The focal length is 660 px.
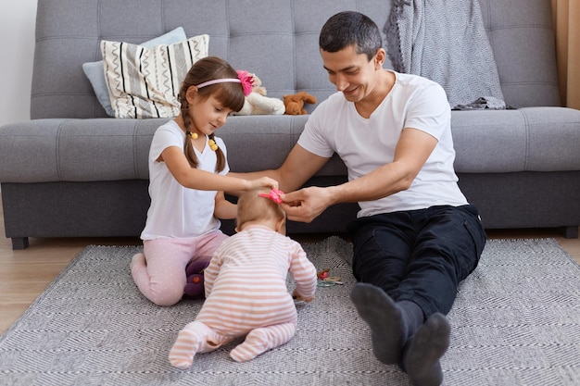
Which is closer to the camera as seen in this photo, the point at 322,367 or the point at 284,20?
the point at 322,367

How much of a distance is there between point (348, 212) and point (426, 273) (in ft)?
2.55

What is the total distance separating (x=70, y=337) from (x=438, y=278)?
945 mm

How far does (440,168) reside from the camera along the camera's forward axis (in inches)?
79.5

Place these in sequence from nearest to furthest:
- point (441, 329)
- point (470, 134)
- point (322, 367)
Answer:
point (441, 329), point (322, 367), point (470, 134)

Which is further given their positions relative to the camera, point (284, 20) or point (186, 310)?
point (284, 20)

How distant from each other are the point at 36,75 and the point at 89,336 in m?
1.68

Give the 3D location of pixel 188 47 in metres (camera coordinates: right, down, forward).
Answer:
(-0.43, -0.62, 2.82)

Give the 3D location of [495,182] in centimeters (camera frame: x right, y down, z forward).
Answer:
(73, -4, 236)

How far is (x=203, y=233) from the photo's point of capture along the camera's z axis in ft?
6.79

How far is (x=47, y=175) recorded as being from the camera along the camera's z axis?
2.34 meters

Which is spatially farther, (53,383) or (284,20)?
(284,20)

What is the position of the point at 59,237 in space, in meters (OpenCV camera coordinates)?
(-0.91, 0.18, 2.61)

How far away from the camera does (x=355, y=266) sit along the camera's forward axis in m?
1.94

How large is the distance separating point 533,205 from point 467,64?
80 cm

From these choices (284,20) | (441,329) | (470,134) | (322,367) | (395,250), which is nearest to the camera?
(441,329)

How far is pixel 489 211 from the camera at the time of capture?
7.80 feet

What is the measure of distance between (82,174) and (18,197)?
281 mm

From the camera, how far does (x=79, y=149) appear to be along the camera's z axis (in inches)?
91.5

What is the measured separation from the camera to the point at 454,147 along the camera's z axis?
7.44 feet

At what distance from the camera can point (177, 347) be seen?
1.47m

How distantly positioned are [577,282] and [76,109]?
2.14 meters

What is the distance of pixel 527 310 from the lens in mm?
1782
